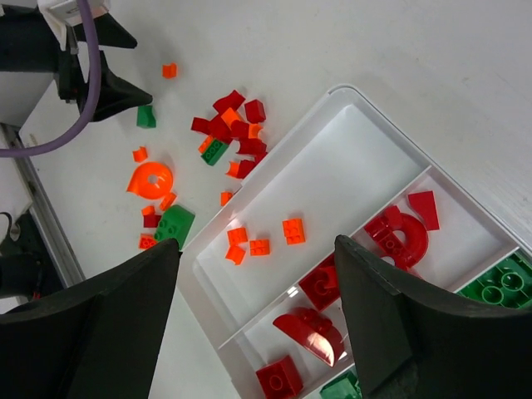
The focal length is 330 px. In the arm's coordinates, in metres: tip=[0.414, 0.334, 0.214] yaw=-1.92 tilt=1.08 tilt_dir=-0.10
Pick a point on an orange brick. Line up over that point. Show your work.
Orange brick: at (293, 228)
Where the gripper would land: (340, 247)
Offset right in the image ≈ -0.042 m
Offset up in the image ≈ 0.019 m
Image right, in the arm's axes = (cos(yaw), sin(yaw)) = (cos(-1.92), sin(-1.92)) = (-0.342, -0.940)
Image up, in the arm's axes = (-sin(yaw), cos(yaw)) = (0.940, -0.342)
Move = offset right × image right + offset up × image up = -0.042 × (-0.342, -0.940) + 0.019 × (0.940, -0.342) = (0.032, 0.033) m
Target = tip + move = (0.414, 0.334) + (0.032, 0.033) = (0.446, 0.367) m
Length of the move = √(0.032² + 0.033²) = 0.046 m
Lined up already (within 0.02 m)? 0.046 ≥ 0.02, so no
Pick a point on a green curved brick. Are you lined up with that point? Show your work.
Green curved brick: at (176, 222)
Where the gripper would land: (340, 247)
Offset right in the image ≈ -0.186 m
Offset up in the image ≈ 0.031 m
Image right, in the arm's axes = (cos(yaw), sin(yaw)) = (cos(-1.92), sin(-1.92)) = (-0.342, -0.940)
Image up, in the arm's axes = (-sin(yaw), cos(yaw)) = (0.940, -0.342)
Move = offset right × image right + offset up × image up = -0.186 × (-0.342, -0.940) + 0.031 × (0.940, -0.342) = (0.093, 0.164) m
Target = tip + move = (0.414, 0.334) + (0.093, 0.164) = (0.507, 0.498) m
Length of the move = √(0.093² + 0.164²) = 0.189 m
Lined up (within 0.02 m)? 0.189 ≥ 0.02, so no
